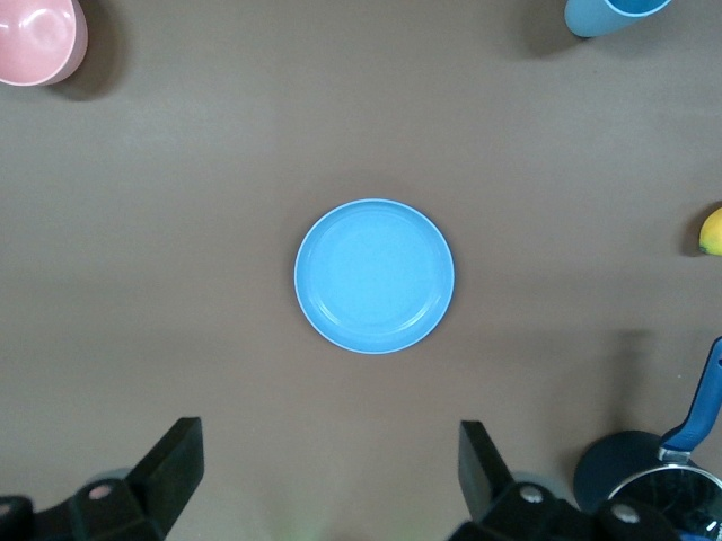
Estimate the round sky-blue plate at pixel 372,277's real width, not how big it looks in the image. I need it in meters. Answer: 0.20 m
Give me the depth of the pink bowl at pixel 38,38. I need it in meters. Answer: 0.51 m
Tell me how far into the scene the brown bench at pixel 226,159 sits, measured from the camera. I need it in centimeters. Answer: 54 cm
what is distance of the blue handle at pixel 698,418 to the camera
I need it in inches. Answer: 20 in
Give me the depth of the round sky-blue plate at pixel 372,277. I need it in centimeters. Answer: 56 cm
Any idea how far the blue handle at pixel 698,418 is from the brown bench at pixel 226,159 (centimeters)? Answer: 64 cm
